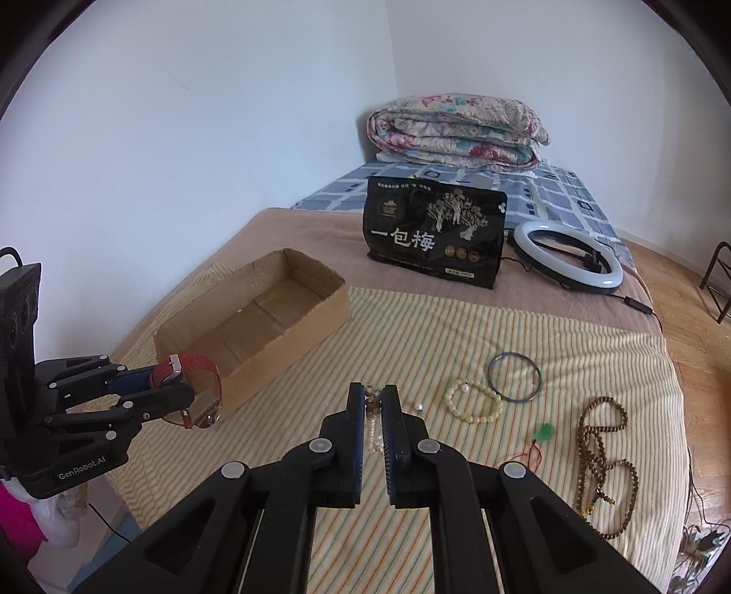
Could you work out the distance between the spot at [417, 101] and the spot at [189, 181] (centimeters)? 89.7 centimetres
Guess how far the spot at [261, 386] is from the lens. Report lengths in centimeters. 32.1 centimetres
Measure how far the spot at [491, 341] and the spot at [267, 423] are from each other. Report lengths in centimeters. 29.1 centimetres
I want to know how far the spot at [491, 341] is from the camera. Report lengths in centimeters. 33.8 centimetres
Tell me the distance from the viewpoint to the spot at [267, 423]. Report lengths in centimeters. 29.1 centimetres
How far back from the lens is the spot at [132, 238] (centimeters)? 41.3 centimetres
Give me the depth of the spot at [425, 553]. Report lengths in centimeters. 17.9 centimetres
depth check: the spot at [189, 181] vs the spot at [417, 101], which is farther The spot at [417, 101]
